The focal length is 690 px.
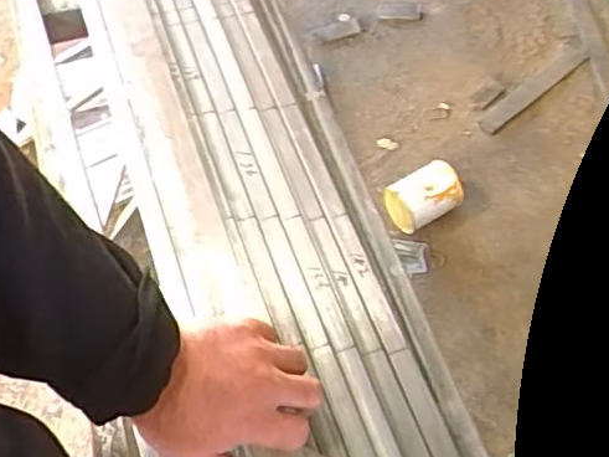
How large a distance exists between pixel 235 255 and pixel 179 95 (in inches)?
7.56

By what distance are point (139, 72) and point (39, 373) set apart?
397 millimetres

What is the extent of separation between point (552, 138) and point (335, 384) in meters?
1.17

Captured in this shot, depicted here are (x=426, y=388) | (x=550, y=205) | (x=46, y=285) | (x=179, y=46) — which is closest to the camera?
(x=46, y=285)

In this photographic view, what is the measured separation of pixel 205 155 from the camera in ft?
2.22

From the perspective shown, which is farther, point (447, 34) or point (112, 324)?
point (447, 34)

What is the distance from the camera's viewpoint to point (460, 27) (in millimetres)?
1654

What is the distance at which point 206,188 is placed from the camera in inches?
26.08

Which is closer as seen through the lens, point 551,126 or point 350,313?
point 350,313

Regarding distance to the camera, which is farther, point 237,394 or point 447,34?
point 447,34

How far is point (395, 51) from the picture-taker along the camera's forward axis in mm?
1604

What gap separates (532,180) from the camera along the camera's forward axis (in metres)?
1.51

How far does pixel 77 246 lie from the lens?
413 mm

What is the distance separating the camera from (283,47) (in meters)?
0.76

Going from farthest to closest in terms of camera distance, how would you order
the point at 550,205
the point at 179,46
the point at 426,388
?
the point at 550,205 > the point at 179,46 > the point at 426,388

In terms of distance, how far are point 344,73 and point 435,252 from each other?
474 mm

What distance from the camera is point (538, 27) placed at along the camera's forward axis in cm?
167.9

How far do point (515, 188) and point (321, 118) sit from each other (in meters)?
0.90

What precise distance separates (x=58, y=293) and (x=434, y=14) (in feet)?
4.74

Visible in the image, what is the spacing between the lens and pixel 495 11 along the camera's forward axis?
167.7cm

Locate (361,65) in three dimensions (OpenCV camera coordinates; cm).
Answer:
(13.1, -37.5, 158.8)

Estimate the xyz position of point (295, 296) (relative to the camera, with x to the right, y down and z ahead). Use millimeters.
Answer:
(-8, 60, 610)

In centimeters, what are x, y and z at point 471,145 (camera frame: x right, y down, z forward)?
(37.2, -18.3, 153.0)
